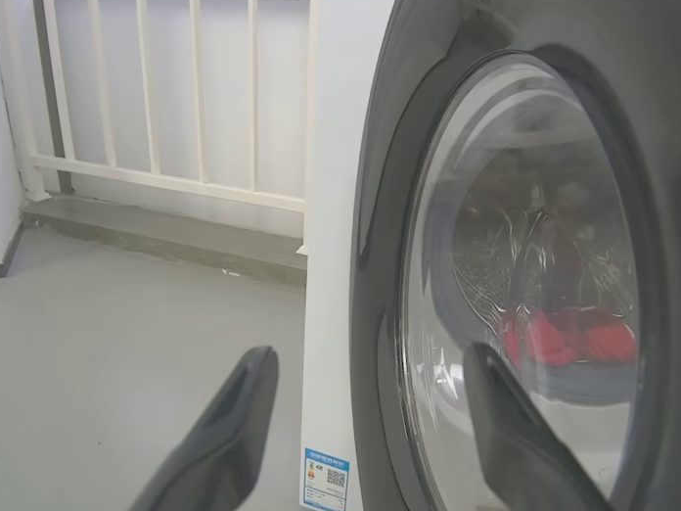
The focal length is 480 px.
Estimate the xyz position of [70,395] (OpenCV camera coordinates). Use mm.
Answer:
(-512, 269, 915)

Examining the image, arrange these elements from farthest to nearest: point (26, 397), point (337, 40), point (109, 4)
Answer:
point (109, 4)
point (26, 397)
point (337, 40)

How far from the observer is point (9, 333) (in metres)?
1.118

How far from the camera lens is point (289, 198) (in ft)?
4.196

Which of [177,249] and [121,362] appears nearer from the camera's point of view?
[121,362]

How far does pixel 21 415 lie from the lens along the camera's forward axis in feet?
2.822

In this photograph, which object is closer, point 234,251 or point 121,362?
point 121,362

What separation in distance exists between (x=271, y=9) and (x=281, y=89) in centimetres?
16.8

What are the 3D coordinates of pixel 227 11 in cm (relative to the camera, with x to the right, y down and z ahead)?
(-25.4, -55.0, 111.1)

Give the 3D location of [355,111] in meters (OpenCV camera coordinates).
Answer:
(0.014, -0.133, 0.449)

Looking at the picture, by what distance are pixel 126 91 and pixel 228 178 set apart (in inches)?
13.59

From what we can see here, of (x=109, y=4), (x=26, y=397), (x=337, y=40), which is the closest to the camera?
(x=337, y=40)

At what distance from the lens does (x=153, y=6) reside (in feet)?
3.841

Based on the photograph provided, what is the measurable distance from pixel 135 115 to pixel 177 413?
0.845 meters

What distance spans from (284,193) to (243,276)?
1.013ft

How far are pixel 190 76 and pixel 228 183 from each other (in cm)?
28.0

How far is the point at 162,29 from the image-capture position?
3.904 ft

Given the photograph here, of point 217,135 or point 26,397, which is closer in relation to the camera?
point 26,397

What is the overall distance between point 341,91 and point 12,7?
4.271 ft

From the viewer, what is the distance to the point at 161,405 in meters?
0.892

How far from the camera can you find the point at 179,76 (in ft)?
4.053

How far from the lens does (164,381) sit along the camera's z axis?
969mm

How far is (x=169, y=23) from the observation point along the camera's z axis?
1177 mm
